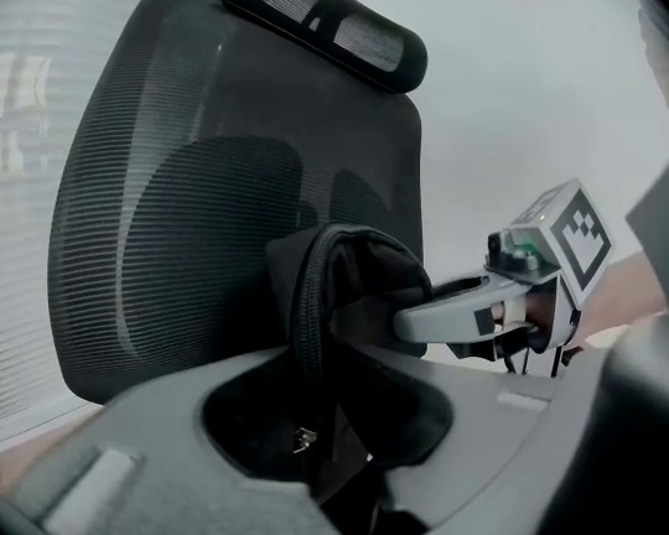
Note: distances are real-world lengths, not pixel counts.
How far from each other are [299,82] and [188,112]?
14.1 centimetres

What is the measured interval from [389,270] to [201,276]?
0.150m

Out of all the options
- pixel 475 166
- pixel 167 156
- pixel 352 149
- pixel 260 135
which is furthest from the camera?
pixel 475 166

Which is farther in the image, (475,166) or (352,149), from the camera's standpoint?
(475,166)

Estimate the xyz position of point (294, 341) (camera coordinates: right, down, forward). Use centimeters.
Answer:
(-2.1, 3.9, 9.3)

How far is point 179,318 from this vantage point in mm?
114

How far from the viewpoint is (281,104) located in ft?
0.508

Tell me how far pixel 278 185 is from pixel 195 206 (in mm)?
77

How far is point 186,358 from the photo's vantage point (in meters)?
0.119

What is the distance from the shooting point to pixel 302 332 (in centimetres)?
9.4

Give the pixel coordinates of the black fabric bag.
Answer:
(352, 281)

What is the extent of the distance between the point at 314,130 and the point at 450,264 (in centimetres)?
41.2

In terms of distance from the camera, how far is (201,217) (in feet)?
0.404

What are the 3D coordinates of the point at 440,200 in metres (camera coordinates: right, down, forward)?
(0.245, -0.152, 0.386)

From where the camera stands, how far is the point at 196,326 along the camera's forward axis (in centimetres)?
12.2

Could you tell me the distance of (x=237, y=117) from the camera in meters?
0.129

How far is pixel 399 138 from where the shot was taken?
29.4cm

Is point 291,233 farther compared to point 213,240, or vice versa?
point 291,233
